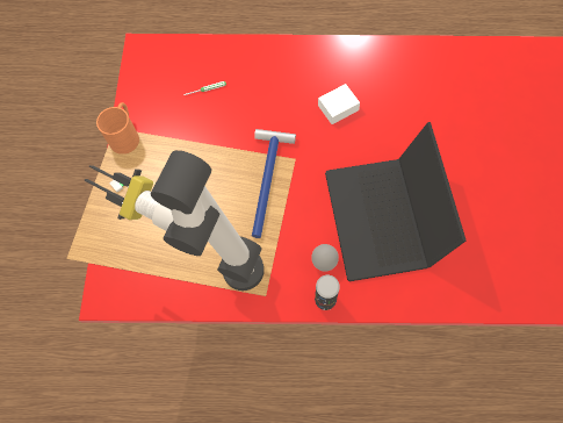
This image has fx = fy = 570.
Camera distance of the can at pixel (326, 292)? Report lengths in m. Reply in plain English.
Close to 1.28 metres.

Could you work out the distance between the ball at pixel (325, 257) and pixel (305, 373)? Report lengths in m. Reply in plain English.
Around 0.96 metres, point to point.

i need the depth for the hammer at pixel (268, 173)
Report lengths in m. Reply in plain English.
1.51 metres, roughly.

